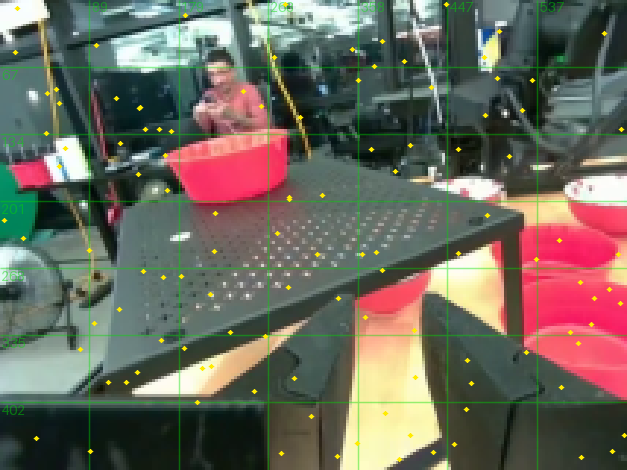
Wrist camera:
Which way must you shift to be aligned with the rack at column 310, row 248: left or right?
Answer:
Left
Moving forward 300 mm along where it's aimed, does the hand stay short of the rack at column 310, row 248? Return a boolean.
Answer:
False
